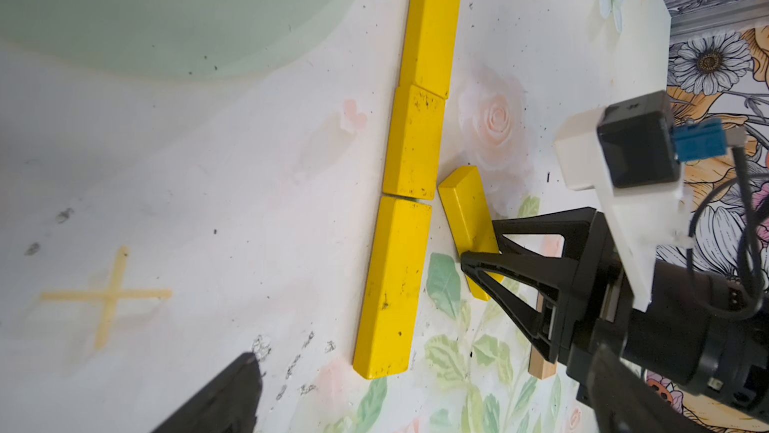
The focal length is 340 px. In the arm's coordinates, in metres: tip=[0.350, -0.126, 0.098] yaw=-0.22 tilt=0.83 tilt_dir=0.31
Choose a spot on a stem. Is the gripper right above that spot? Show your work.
Stem: pixel (416, 140)
Where the gripper would land: (302, 285)
Gap right in the image ≈ 0.062 m
Gap up in the image ≈ 0.064 m
Image right, in the arm's axes = (cos(yaw), sin(yaw)) = (cos(-0.22), sin(-0.22)) = (0.976, -0.218)
Image up, in the arm's axes = (-sin(yaw), cos(yaw)) = (0.218, 0.976)
Move = gap right × image right + gap up × image up = 0.062 × (0.976, -0.218) + 0.064 × (0.218, 0.976) = (0.074, 0.049) m
Target = tip + move = (0.350, -0.126) + (0.074, 0.049) = (0.424, -0.077) m
Distance to move = √(0.074² + 0.049²) = 0.089 m
Lined up (within 0.02 m)? 0.089 ≥ 0.02, so no
